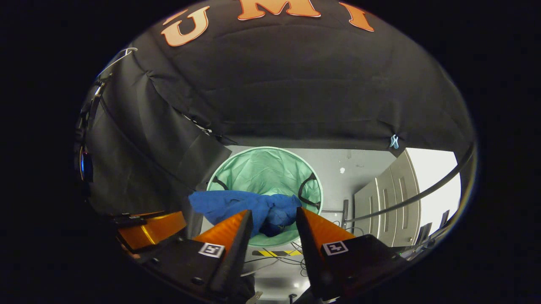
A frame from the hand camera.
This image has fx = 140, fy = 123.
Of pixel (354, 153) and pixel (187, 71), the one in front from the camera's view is pixel (187, 71).
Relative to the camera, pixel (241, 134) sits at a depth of 103.8 cm.
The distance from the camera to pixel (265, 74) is 57.6 cm.
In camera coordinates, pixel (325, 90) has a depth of 63.9 cm.
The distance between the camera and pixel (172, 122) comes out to 66.6 cm.
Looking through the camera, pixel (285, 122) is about 89.7 cm away.
